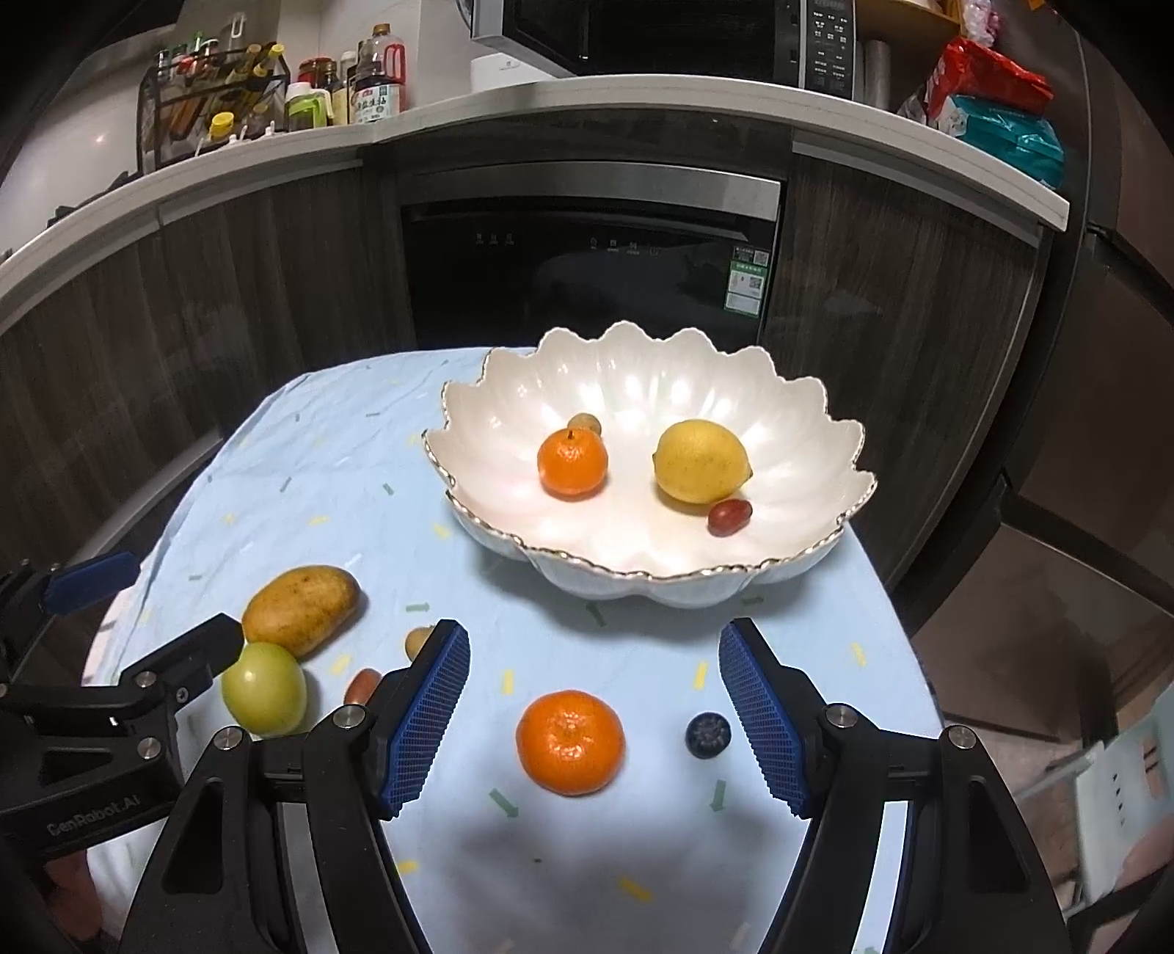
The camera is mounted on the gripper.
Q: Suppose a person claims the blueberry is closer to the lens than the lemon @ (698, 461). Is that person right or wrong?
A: right
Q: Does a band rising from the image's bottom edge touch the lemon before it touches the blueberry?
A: no
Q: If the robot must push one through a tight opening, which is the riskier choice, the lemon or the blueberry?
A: the lemon
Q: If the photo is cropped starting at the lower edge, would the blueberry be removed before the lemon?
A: yes
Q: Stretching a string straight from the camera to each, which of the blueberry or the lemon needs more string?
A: the lemon
